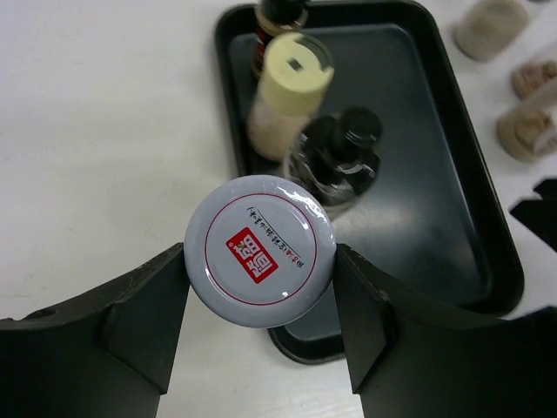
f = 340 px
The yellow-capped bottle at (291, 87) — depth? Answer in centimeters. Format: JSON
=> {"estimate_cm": 22.3}
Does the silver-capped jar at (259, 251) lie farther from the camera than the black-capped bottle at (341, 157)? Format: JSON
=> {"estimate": false}
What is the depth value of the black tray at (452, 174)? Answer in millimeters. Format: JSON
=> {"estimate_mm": 347}
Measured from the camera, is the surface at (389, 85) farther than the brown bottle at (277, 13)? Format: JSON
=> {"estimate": true}
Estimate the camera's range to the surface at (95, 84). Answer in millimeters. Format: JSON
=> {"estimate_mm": 318}
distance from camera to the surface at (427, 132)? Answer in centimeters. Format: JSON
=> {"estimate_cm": 35.5}
